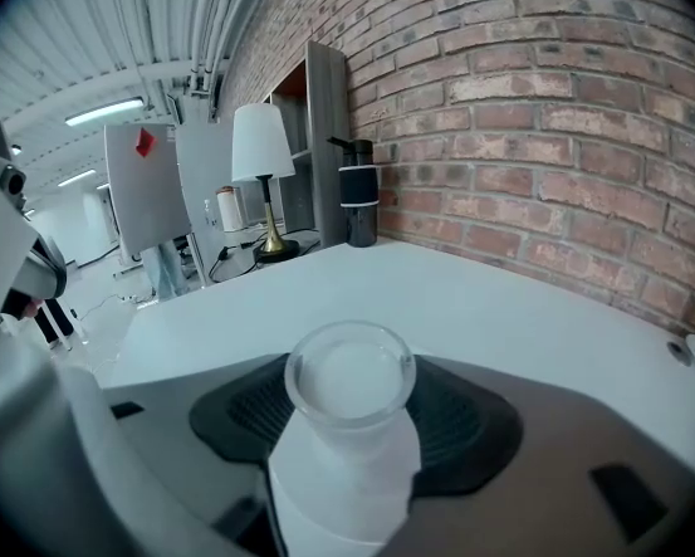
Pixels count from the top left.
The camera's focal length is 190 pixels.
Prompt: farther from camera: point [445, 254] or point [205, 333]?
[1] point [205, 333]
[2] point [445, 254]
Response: [2] point [445, 254]

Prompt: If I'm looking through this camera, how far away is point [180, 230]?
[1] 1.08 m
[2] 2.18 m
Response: [1] 1.08 m

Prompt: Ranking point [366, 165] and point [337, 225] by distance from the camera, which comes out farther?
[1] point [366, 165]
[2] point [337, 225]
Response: [2] point [337, 225]

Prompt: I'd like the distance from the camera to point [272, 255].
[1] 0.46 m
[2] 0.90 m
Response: [1] 0.46 m

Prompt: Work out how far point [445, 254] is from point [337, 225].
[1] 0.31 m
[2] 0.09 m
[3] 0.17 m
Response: [1] 0.31 m

